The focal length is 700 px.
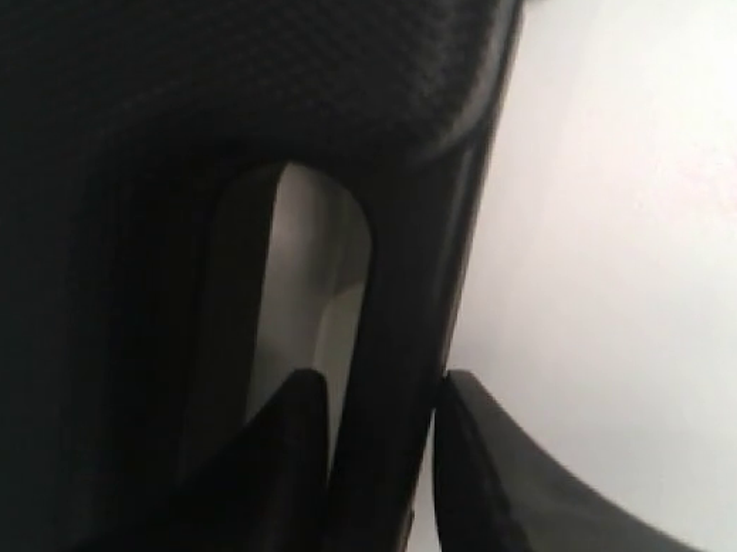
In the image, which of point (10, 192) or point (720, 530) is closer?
point (10, 192)

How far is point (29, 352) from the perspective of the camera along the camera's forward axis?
103 mm

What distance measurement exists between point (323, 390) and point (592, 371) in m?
0.06

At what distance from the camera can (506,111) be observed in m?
0.13

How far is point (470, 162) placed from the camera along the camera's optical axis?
9.5 cm

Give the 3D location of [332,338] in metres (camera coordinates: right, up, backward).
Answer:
(-0.008, -0.013, -0.150)

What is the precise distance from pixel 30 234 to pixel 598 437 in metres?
0.11

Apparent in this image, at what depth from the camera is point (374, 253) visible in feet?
0.34

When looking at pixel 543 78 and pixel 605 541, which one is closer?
pixel 605 541

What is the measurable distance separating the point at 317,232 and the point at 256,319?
0.02 m

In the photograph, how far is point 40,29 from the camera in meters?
0.09

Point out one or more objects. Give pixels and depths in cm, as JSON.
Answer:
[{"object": "handle bar", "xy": [409, 293], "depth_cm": 10.4}]

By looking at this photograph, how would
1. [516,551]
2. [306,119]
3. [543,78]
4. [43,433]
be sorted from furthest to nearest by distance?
[543,78] > [43,433] > [306,119] > [516,551]

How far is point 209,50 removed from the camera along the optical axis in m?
0.08

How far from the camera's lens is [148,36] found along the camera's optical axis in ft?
0.28

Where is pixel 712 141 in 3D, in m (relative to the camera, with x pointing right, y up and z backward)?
(0.061, 0.024, -0.126)

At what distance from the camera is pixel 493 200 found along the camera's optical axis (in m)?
0.14

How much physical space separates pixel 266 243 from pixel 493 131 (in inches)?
2.47
